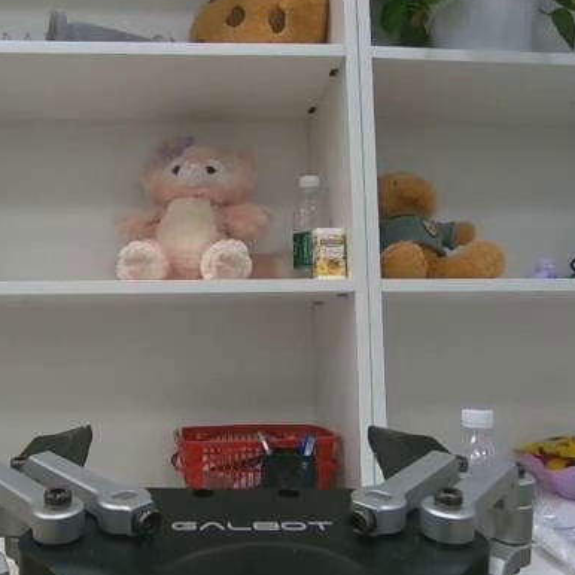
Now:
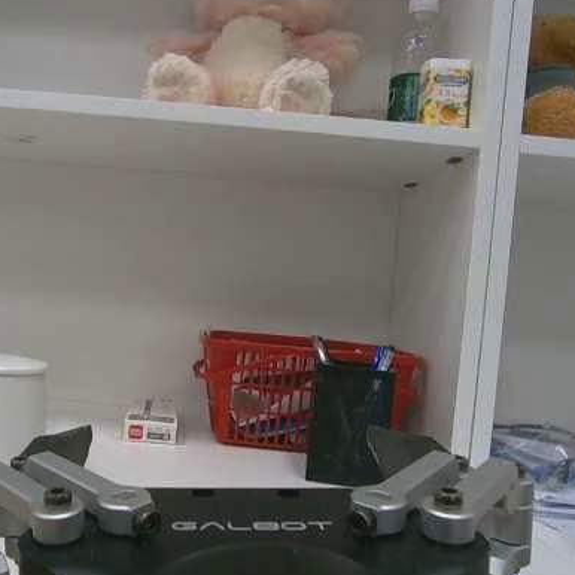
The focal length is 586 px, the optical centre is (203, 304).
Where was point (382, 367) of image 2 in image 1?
[307, 452]
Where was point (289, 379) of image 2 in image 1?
[244, 463]
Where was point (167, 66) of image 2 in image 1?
[134, 251]
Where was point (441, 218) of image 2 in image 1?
[339, 333]
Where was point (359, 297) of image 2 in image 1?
[292, 388]
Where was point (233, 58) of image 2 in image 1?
[178, 232]
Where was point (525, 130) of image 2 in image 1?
[383, 275]
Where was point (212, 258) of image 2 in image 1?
[176, 371]
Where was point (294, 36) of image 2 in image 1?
[220, 207]
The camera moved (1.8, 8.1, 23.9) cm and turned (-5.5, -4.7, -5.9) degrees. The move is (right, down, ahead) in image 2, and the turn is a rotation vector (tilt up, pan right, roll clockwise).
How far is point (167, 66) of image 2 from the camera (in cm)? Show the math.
Match in image 1: (134, 251)
Lens distortion: small
With the camera's turn undone = (134, 251) rotated by (5.5, 4.7, 5.9) degrees = (190, 190)
Parallax in y = 190 - 66 = 124 px
Pixels from centre = 190 - 304 = -114 px
Depth = (focal length · move down - pixels from centre · move ahead) / parallax = (586 · 8.1 - (-114) · 23.9) / 124 = (4746.6 - (-2724.6)) / 124 = 7471.2 / 124 = 60.3 cm
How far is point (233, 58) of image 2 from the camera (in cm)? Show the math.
Match in image 1: (178, 232)
Lens distortion: small
With the camera's turn undone = (178, 232) rotated by (5.5, 4.7, 5.9) degrees = (237, 174)
Parallax in y = 174 - 58 = 116 px
Pixels from centre = 174 - 304 = -130 px
Depth = (focal length · move down - pixels from centre · move ahead) / parallax = (586 · 8.1 - (-130) · 23.9) / 116 = (4746.6 - (-3107)) / 116 = 7853.6 / 116 = 67.7 cm
